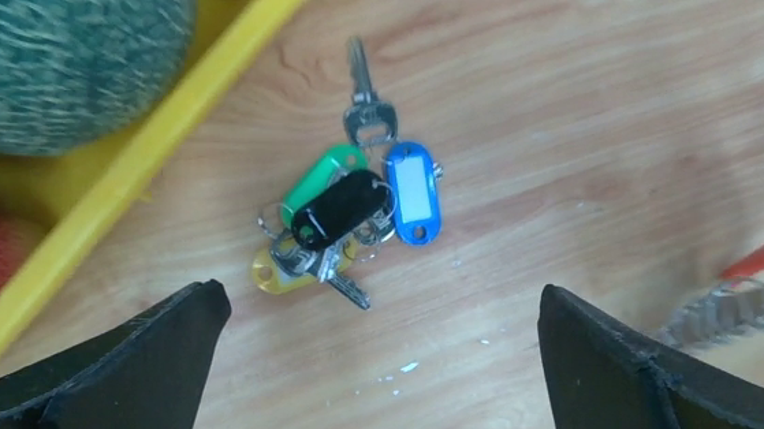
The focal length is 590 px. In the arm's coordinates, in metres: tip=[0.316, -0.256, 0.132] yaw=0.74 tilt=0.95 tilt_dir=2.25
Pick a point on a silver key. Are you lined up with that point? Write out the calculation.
Silver key: at (372, 118)
Where the gripper would land if it went straight down: (349, 278)
Gap right in the picture ≈ 0.009 m
Gap up in the picture ≈ 0.075 m
Picture right, in the arm's axes = (cos(yaw), sin(yaw)) = (cos(0.74), sin(0.74)) = (0.738, 0.674)
Picture up, in the arm's axes = (-sin(yaw), cos(yaw)) = (-0.674, 0.738)
Move = gap right × picture right + gap up × picture up = 0.009 × (0.738, 0.674) + 0.075 × (-0.674, 0.738) = (-0.044, 0.061) m
New position = tip + move = (0.316, -0.256) + (-0.044, 0.061) = (0.272, -0.195) m
Distance to move = √((-0.044)² + 0.061²) = 0.075 m
Lined up (within 0.02 m)? 0.075 ≥ 0.02, so no
